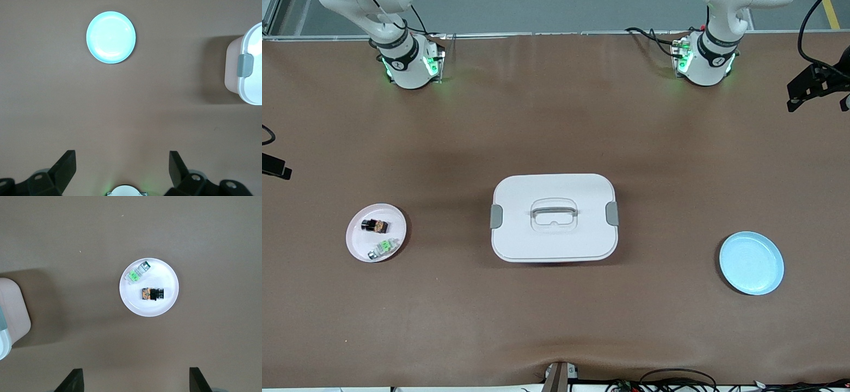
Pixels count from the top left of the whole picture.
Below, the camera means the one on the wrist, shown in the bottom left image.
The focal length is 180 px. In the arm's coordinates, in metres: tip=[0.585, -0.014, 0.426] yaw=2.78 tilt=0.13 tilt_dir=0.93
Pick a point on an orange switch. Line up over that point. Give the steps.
Orange switch: pixel (152, 293)
Spot straight below the gripper: (147, 294)
Offset right in the picture ≈ 0.016 m
Offset up in the picture ≈ 0.004 m
Picture right, in the arm's axes = (cos(yaw), sin(yaw)) = (cos(2.78), sin(2.78)) = (-0.935, 0.354)
Picture up, in the arm's axes = (-sin(yaw), cos(yaw)) = (-0.354, -0.935)
Move = offset right × picture right + offset up × picture up = 0.016 × (-0.935, 0.354) + 0.004 × (-0.354, -0.935) = (-0.016, 0.002) m
Goal = tip + move = (0.585, -0.014) + (-0.016, 0.002) = (0.569, -0.012) m
Length of the move = √((-0.016)² + 0.002²) = 0.016 m
Lined up to begin with (within 0.02 m)? 0.016 < 0.02, so yes
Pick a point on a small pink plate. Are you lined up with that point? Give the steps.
Small pink plate: pixel (161, 307)
Spot straight below the gripper: (147, 294)
Offset right in the picture ≈ 0.042 m
Offset up in the picture ≈ -0.047 m
Picture right, in the arm's axes = (cos(yaw), sin(yaw)) = (cos(2.78), sin(2.78)) = (-0.935, 0.354)
Picture up, in the arm's axes = (-sin(yaw), cos(yaw)) = (-0.354, -0.935)
Move = offset right × picture right + offset up × picture up = 0.042 × (-0.935, 0.354) + (-0.047) × (-0.354, -0.935) = (-0.023, 0.059) m
Goal = tip + move = (0.585, -0.014) + (-0.023, 0.059) = (0.562, 0.045) m
Length of the move = √((-0.023)² + 0.059²) = 0.063 m
Lined up (within 0.02 m)? 0.063 ≥ 0.02, so no
